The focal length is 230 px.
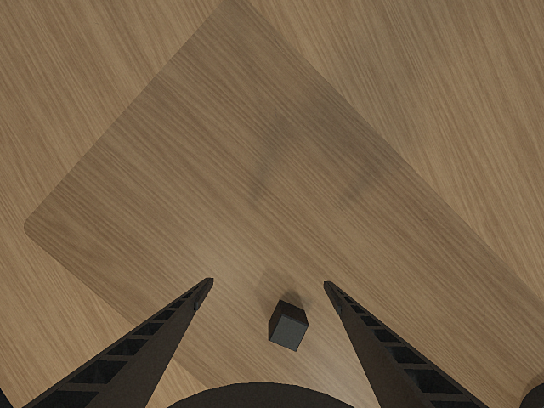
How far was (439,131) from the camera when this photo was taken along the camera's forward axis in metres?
0.264

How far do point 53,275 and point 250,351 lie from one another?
250mm

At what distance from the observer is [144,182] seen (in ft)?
0.852

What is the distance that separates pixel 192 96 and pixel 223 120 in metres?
0.043

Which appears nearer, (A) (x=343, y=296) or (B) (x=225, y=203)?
(A) (x=343, y=296)

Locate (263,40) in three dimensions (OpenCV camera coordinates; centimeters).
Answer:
(-0.9, -18.2, 25.2)

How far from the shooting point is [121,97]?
0.252m

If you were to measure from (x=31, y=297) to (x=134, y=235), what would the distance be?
0.143 metres

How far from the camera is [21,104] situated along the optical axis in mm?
250

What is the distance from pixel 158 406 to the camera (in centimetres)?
28.1

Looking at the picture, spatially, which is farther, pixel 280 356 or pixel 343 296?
pixel 280 356

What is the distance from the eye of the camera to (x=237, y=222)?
26.6 cm

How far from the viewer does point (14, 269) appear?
0.865ft

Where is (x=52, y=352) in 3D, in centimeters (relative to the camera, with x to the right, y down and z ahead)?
(-26.4, 17.8, 27.2)

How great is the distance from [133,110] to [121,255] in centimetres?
16.6

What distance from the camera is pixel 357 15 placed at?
0.252 m
